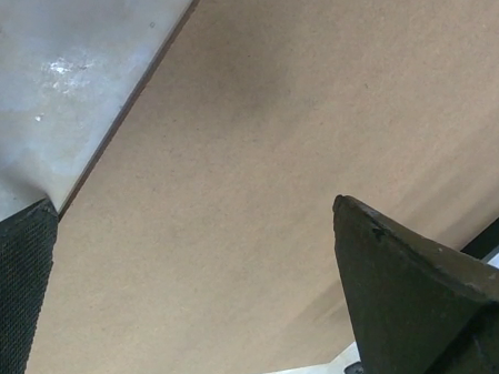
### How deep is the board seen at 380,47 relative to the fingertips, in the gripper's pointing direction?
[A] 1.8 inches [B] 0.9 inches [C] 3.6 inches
[A]

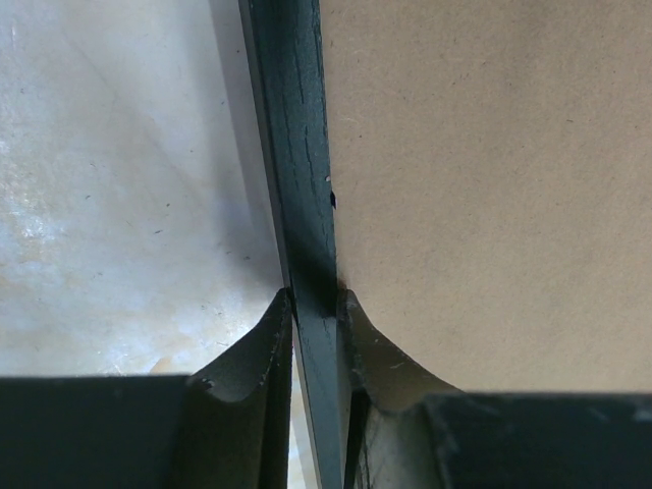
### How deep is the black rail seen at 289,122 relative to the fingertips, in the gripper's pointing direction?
0.6 inches

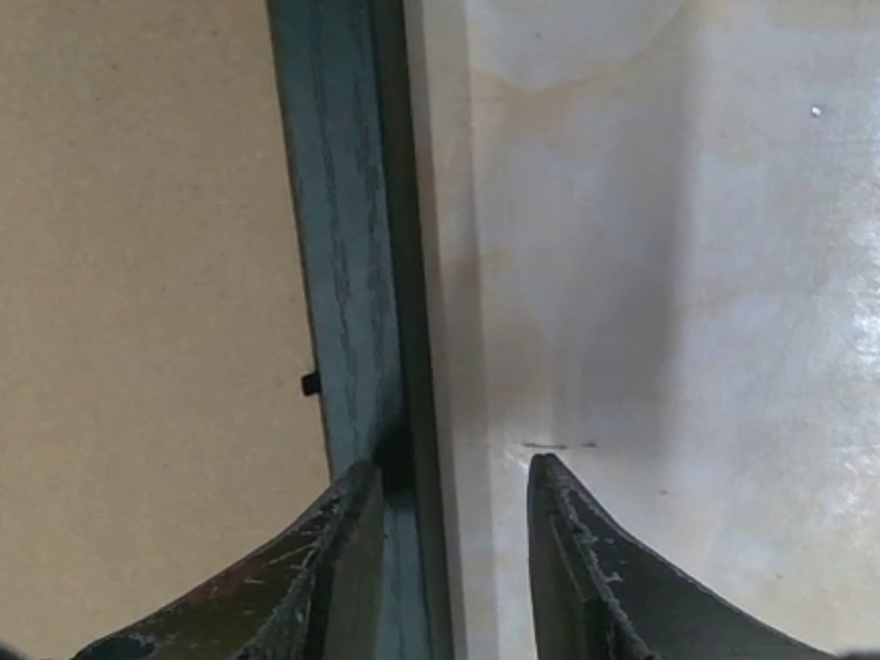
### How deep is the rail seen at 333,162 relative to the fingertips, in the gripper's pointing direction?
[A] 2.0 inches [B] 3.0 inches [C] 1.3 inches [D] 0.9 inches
[C]

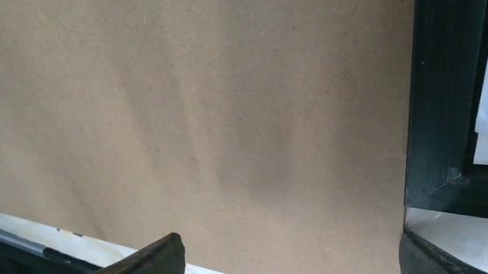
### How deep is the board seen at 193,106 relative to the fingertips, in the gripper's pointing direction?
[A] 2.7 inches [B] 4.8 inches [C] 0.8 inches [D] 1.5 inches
[D]

